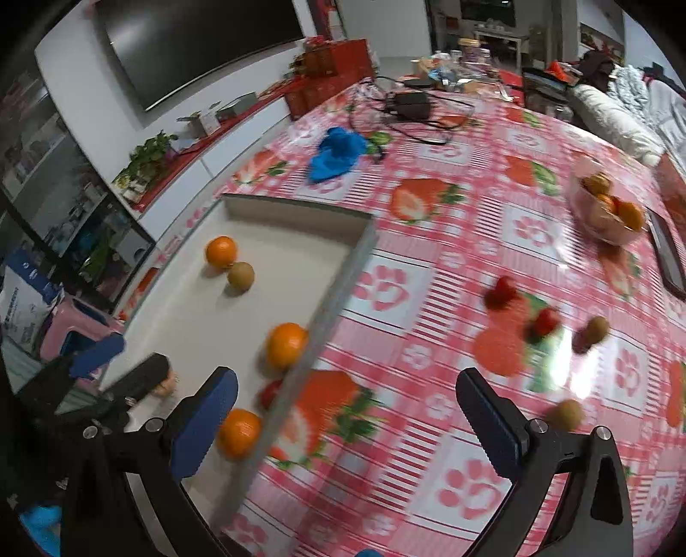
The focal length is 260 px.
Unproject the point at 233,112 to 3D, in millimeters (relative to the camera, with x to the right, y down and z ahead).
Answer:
(-789, -1274, 1411)

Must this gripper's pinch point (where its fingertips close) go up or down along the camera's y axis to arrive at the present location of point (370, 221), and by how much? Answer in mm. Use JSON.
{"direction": "up", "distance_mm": 99}

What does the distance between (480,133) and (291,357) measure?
16.87 inches

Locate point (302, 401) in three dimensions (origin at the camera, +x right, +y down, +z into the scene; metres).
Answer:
(-0.032, 0.079, 0.181)

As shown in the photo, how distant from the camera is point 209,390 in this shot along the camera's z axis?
8.6 cm

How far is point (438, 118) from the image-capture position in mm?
380

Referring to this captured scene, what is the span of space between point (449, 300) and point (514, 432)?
146mm

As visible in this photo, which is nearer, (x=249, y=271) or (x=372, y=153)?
(x=249, y=271)

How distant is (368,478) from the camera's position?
0.143 metres

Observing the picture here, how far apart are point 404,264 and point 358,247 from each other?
1.98 inches

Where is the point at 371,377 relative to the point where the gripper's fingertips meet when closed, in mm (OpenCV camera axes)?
(17, 23, 52)

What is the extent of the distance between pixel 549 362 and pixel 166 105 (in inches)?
81.16

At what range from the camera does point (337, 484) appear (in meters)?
0.143

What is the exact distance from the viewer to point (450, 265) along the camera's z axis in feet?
0.705

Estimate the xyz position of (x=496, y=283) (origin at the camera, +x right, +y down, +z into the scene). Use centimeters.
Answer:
(11.9, -0.8, 18.5)

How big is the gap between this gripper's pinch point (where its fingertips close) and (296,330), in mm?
61

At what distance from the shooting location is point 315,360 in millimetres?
191

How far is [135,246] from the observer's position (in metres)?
1.109

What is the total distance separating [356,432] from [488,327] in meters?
0.123

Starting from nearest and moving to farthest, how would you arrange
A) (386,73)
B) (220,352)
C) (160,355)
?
(160,355) < (220,352) < (386,73)

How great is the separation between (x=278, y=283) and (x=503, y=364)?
0.202 m

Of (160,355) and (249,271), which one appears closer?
(160,355)

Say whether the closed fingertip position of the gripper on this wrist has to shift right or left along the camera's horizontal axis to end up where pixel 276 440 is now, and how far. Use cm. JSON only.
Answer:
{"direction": "left", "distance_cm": 5.1}

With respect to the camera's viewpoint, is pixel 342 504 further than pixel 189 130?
No

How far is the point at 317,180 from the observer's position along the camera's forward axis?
0.323 m

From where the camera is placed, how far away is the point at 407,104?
0.354 m

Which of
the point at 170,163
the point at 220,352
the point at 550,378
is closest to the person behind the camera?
the point at 550,378
